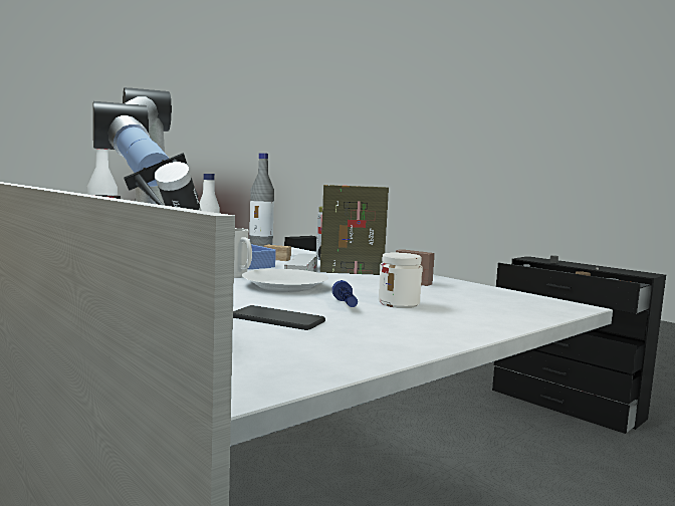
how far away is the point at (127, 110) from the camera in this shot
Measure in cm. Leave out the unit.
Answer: 101.9
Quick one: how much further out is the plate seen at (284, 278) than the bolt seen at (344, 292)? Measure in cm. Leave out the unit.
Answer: 21.6
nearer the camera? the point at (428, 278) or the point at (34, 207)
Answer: point at (34, 207)
